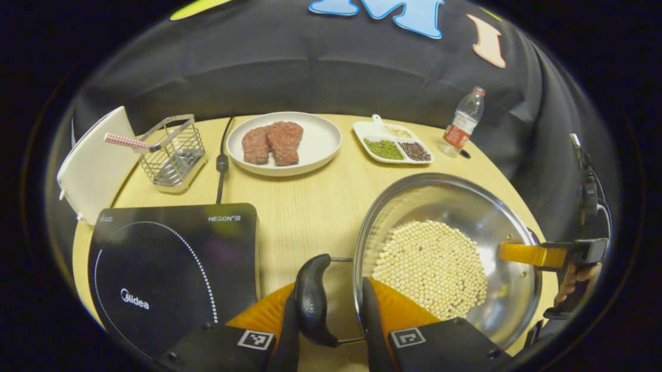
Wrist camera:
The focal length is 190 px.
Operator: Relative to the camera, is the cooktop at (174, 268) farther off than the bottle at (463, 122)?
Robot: nope
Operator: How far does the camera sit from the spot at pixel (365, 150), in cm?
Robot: 38.3
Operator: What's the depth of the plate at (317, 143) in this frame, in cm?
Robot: 36.6
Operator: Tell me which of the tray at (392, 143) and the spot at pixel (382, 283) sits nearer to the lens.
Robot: spot at pixel (382, 283)
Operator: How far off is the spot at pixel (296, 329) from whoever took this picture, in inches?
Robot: 3.0
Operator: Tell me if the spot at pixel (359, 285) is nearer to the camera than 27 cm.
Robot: yep
